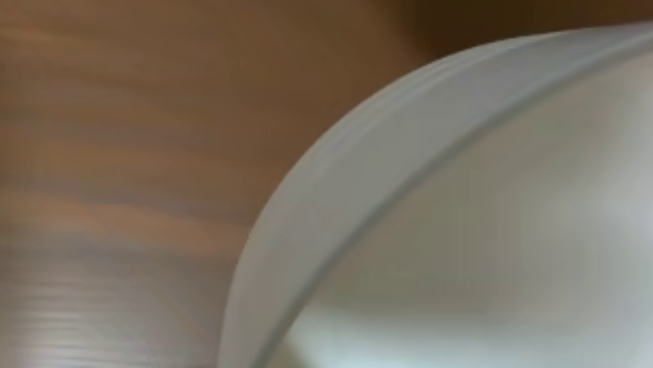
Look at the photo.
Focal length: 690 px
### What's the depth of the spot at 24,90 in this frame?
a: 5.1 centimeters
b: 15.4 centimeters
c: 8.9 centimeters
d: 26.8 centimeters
d

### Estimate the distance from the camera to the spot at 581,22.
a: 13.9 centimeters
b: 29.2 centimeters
b

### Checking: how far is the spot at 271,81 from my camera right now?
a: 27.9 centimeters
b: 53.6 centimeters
a

